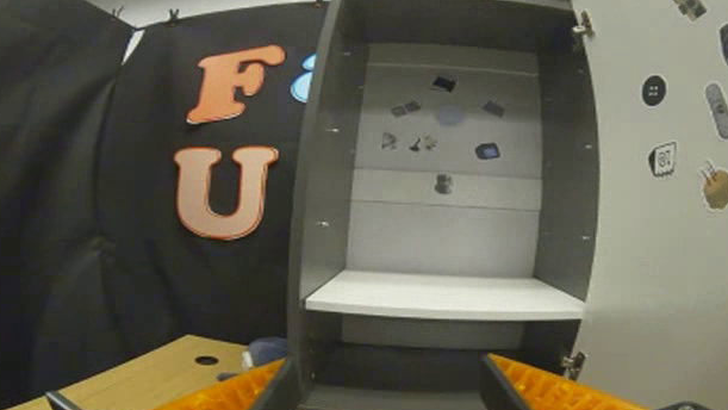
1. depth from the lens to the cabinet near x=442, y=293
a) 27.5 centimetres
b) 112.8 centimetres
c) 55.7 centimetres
c) 55.7 centimetres
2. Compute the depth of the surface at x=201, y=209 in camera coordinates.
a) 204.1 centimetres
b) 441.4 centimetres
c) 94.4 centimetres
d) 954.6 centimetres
c) 94.4 centimetres
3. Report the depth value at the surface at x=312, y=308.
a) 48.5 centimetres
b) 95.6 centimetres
a) 48.5 centimetres
